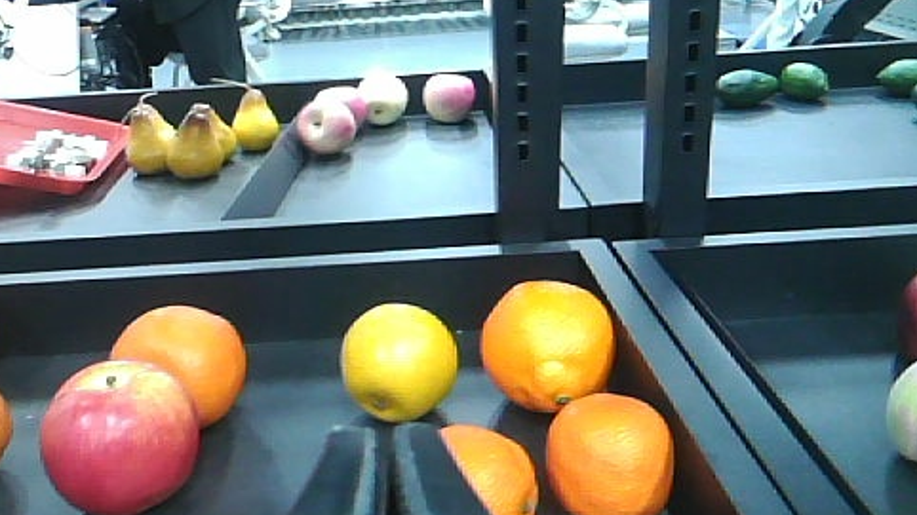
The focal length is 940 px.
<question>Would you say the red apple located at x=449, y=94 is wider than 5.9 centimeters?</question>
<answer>Yep</answer>
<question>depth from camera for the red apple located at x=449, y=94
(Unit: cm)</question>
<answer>Roughly 143.4 centimeters</answer>
